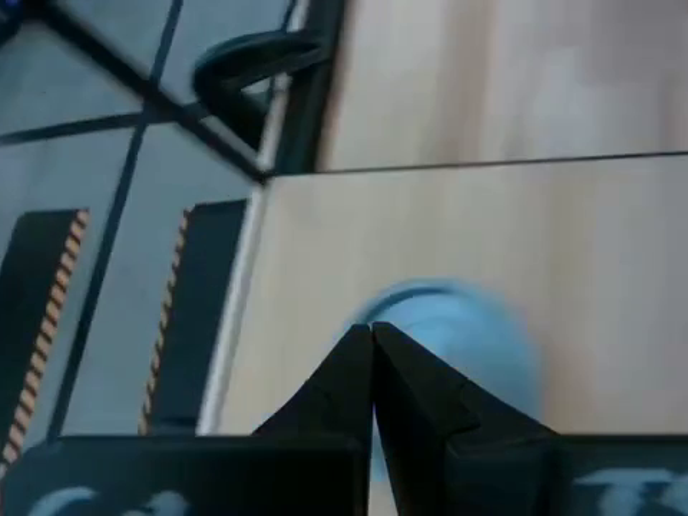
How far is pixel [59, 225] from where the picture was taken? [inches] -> 70.0 in.
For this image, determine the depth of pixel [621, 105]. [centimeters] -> 21.6 cm.
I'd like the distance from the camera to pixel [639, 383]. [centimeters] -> 14.5 cm.
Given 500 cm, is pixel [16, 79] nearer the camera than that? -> Yes.
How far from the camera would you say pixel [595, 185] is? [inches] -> 6.6 in.
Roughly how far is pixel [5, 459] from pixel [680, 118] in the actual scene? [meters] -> 2.011 m.
